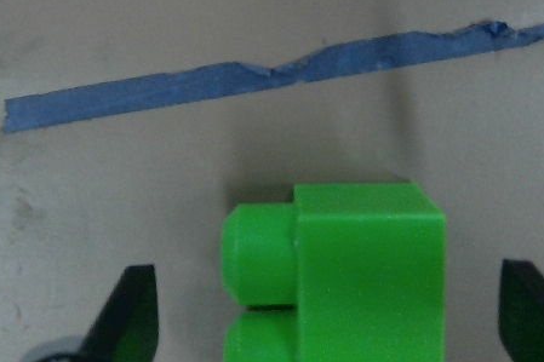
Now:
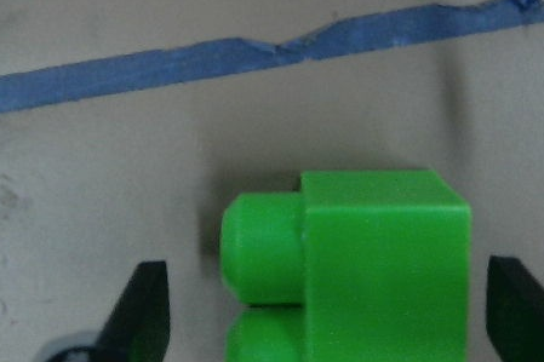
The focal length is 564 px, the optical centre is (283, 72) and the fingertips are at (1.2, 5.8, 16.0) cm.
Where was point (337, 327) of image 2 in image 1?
[328, 328]
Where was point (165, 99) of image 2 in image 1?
[169, 118]
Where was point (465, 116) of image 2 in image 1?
[443, 133]
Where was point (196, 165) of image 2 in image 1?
[198, 178]
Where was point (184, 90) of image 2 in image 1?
[187, 110]
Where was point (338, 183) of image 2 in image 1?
[327, 194]
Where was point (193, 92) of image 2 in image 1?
[195, 112]
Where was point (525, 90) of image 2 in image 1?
[497, 109]
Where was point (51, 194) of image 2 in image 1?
[64, 206]
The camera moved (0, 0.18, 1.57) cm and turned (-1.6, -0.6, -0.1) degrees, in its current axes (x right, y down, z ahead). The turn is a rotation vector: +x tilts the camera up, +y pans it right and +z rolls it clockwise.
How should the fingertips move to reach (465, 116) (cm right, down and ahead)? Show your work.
Match in image 1: (443, 133)
Lens distortion: small
With the camera's turn undone = (443, 133) rotated by (1.6, 0.6, 0.1) degrees = (449, 118)
Parallax in x = 449 − 465 = -16 px
Pixels from centre = 449 − 283 = 166 px
Depth = (focal length × move right − pixels from centre × move ahead) / parallax = (564 × 0 − 166 × 1.57) / (-16) = (0 − 260.62) / (-16) = -260.62 / (-16) = 16.3 cm
Right of the camera = (x − centre x) × depth / focal length = (465 − 283) × 16.3 / 564 = 5.3 cm
Down from the camera = (y − centre y) × depth / focal length = (116 − 72) × 16.3 / 564 = 1.3 cm
Offset = (right, down, depth) − fingertips = (5.3, 1.3, 16.3) − (1.2, 5.8, 16.0) = (4.1, -4.5, 0.3) cm
Between the fingers? no
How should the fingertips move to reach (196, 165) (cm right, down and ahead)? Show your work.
Match in image 1: (198, 178)
Lens distortion: small
With the camera's turn undone = (198, 178) rotated by (1.6, 0.6, 0.1) degrees = (204, 161)
Parallax in x = 204 − 196 = 8 px, too small to triangulate
Depth by eye ≈ 16.1 cm
Right of the camera = (x − centre x) × depth / focal length = (196 − 283) × 16.1 / 564 = -2.5 cm
Down from the camera = (y − centre y) × depth / focal length = (165 − 72) × 16.1 / 564 = 2.7 cm
Offset = (right, down, depth) − fingertips = (-2.5, 2.7, 16.1) − (1.2, 5.8, 16.0) = (-3.7, -3.1, 0.1) cm
Between the fingers? no
